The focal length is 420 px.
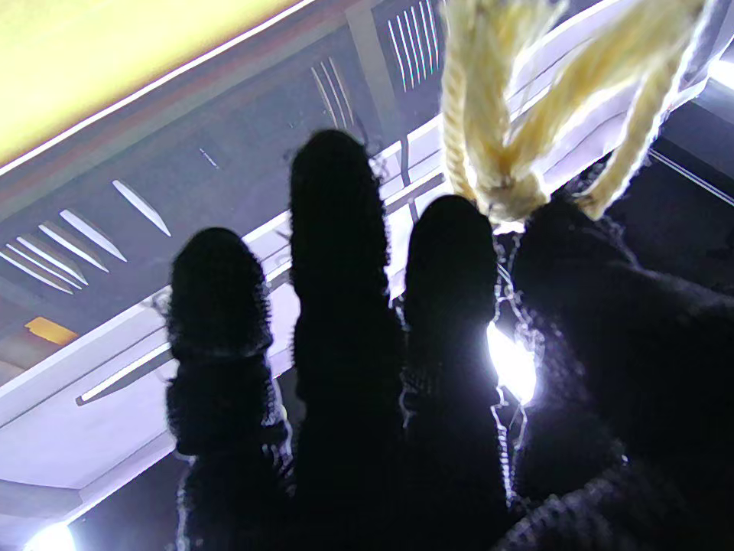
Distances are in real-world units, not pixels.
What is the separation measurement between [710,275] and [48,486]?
3054mm

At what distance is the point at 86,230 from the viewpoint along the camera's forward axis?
45.6cm

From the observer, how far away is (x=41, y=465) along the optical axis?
2.211 ft

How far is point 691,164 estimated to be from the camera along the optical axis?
2.02 metres

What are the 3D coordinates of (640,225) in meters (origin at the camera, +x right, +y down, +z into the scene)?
(1.724, -0.316, 2.476)

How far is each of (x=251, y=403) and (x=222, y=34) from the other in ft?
1.32

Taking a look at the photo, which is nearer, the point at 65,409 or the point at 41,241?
the point at 41,241

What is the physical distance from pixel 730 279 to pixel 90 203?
3.01 metres

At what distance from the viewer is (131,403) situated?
0.68m

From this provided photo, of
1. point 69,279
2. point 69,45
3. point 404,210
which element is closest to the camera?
point 69,45

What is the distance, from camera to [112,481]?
80.6 cm

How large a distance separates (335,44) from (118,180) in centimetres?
26.1

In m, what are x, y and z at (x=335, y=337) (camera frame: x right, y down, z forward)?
(-0.007, 0.014, 0.095)

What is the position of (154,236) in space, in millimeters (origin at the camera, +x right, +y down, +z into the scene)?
(-239, -44, 500)

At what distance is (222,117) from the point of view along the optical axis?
0.45 meters

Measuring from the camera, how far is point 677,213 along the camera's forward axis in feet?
7.57

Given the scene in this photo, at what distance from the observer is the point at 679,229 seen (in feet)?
7.66

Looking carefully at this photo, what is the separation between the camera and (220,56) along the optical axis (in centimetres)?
40.9

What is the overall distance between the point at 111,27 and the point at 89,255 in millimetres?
232

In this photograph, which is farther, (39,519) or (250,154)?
(39,519)

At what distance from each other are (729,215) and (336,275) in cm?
288.5

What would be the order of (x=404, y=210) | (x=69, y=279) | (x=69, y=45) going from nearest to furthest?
1. (x=69, y=45)
2. (x=69, y=279)
3. (x=404, y=210)

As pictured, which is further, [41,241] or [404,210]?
[404,210]
